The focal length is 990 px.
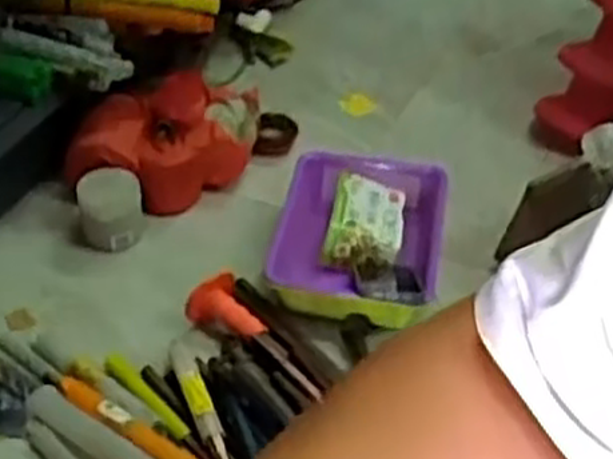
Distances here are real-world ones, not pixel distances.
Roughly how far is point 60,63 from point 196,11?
0.229m

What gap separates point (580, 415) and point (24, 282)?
111.1 centimetres

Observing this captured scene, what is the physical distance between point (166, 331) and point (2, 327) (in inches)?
8.90

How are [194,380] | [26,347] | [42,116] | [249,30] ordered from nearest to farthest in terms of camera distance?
[194,380], [26,347], [42,116], [249,30]

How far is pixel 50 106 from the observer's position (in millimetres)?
1506

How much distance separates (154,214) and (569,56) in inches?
25.78

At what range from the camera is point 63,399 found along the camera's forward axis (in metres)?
1.158

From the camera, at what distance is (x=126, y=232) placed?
1457 mm

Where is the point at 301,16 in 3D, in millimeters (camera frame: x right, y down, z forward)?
(-15, -459, 2188)

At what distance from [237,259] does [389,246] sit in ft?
0.801

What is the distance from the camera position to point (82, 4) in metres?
1.591

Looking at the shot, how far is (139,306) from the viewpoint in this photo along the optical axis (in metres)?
1.399

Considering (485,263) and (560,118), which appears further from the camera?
(560,118)

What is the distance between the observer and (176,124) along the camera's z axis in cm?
157.6

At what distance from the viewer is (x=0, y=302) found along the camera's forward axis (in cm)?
133.6

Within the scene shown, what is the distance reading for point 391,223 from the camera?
137.6 centimetres

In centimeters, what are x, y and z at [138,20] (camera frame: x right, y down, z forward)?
(-26.7, -33.1, 156.9)

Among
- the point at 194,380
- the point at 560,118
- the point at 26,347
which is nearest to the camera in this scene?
the point at 194,380

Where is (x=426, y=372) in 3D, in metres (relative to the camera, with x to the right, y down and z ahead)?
(0.045, 0.055, 0.384)

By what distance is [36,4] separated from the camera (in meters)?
1.584

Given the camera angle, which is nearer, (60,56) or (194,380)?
(194,380)

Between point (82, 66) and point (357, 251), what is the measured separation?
536 millimetres
